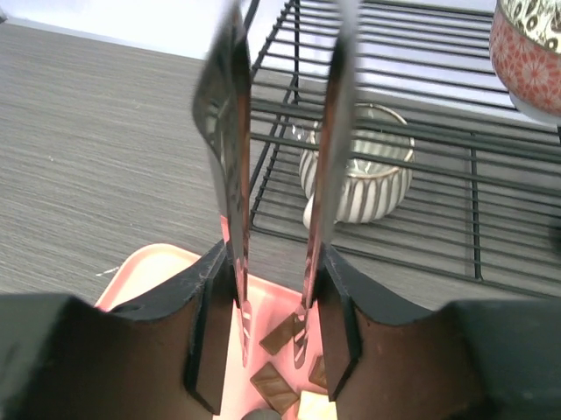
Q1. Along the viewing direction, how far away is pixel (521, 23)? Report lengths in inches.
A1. Roughly 9 inches.

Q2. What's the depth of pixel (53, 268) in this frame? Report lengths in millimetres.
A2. I'd estimate 323 millimetres.

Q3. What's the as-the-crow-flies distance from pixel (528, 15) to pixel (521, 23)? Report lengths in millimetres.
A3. 6 millimetres

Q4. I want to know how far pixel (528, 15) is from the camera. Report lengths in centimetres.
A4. 23 centimetres, roughly.

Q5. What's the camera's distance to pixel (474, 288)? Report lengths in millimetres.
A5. It's roughly 303 millimetres from the lens.

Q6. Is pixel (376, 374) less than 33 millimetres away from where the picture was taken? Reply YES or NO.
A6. NO

